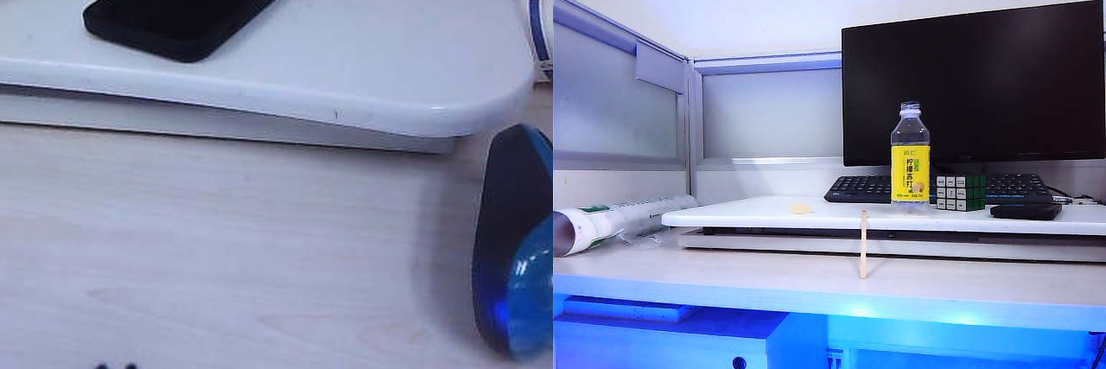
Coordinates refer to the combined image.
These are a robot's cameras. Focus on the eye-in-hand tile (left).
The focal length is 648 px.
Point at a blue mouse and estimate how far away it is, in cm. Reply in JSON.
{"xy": [529, 240], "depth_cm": 22.4}
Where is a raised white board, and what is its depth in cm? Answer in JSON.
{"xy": [400, 46], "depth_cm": 32.1}
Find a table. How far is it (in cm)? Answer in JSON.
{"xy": [146, 262], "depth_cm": 30.2}
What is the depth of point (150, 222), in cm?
32.3
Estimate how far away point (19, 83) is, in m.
0.356
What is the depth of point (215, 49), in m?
0.334
